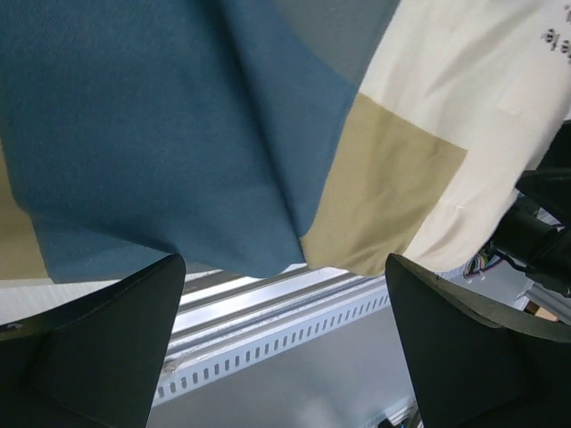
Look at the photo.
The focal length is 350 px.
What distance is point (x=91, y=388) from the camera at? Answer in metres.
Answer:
0.079
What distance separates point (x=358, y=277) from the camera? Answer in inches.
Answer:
15.5
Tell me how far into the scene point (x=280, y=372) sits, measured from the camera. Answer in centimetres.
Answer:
41.2
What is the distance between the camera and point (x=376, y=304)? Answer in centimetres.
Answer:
44.4
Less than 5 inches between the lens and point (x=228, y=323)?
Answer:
no
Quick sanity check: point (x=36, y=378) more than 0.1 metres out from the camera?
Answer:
no
